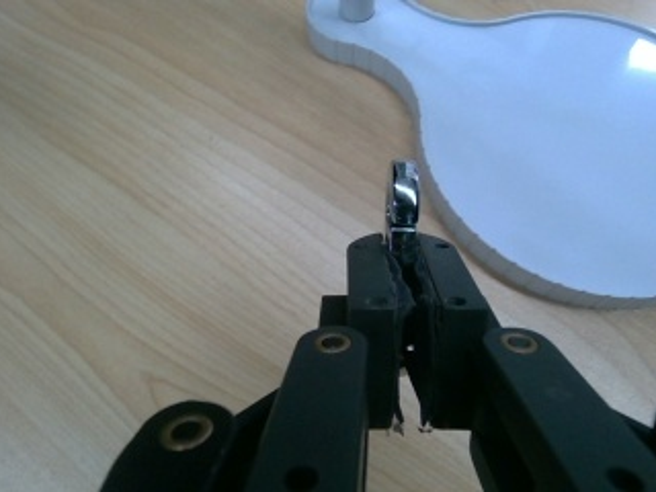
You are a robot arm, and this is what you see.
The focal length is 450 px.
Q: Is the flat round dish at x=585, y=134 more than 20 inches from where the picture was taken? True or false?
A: False.
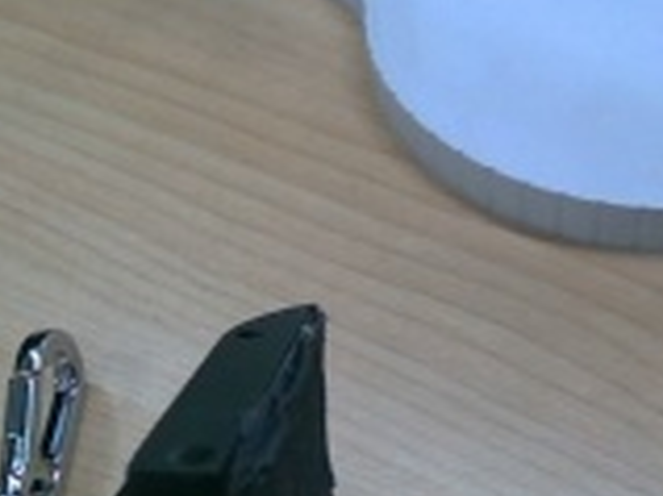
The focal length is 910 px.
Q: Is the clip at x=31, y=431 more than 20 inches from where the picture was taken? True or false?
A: False.
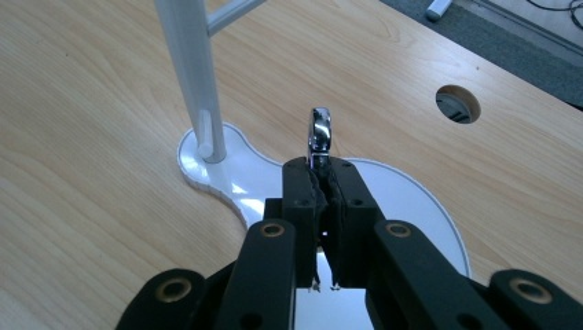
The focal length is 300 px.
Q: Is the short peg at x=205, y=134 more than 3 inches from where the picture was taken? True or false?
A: True.
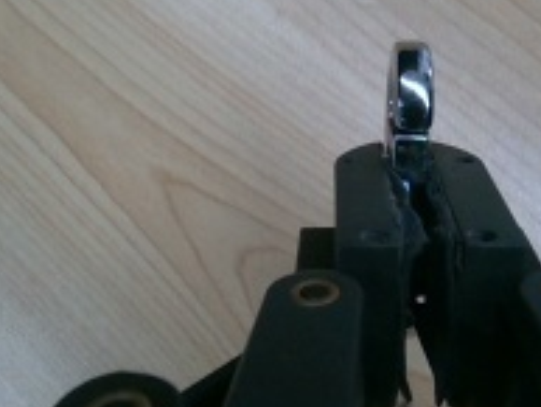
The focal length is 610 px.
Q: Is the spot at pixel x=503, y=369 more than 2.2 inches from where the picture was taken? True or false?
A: True.
